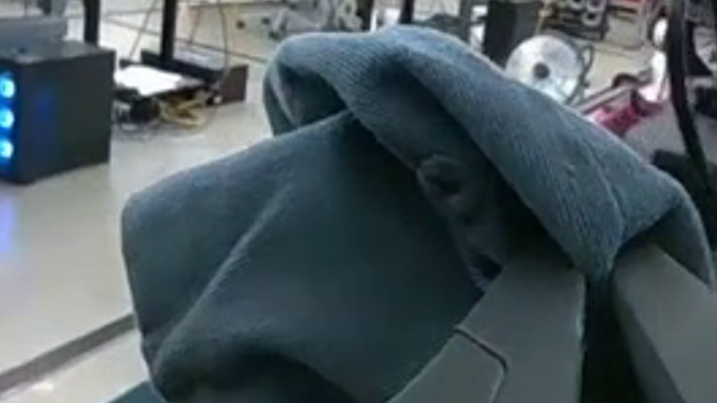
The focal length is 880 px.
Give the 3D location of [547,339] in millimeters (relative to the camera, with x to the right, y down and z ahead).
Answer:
(16, 12, 73)

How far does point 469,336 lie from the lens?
0.246 feet

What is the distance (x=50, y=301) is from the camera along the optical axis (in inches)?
110.42

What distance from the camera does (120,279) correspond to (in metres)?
2.974

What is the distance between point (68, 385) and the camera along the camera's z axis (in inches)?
94.89

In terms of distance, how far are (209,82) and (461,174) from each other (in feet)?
15.072

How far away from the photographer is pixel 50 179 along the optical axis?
12.106 feet

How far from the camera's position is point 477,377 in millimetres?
68

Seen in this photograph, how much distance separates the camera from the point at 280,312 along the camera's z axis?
0.115 metres

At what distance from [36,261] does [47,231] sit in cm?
24.7

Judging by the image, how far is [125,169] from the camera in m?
3.898

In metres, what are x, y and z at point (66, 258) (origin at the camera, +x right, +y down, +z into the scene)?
(-0.922, 0.173, 3.079)
